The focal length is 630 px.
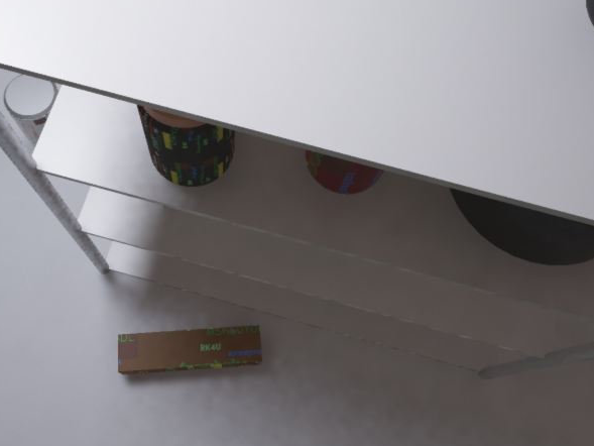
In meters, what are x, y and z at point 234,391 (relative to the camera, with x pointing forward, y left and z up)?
(0.784, 0.078, -0.210)

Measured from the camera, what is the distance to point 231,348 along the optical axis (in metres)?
0.763

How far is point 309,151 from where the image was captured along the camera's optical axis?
19.42 inches

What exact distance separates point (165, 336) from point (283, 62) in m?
0.491

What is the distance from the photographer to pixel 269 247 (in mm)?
666

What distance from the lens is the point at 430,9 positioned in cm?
37.4

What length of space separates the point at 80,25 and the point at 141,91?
0.055 metres

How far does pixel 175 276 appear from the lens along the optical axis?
81.3 centimetres

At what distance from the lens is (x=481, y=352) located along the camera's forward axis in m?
0.828

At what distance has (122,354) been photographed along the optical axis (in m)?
0.746

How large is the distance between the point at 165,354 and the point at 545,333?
1.394 ft

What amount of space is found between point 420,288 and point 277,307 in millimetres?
216

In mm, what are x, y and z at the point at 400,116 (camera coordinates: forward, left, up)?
(350, -57, 59)

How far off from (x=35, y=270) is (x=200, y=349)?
0.246 meters

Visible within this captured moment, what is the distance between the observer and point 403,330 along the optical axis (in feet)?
2.708

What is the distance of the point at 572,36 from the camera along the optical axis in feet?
1.241

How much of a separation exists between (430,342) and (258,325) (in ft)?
0.740

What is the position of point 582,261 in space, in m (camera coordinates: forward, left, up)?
(0.510, -0.224, -0.030)
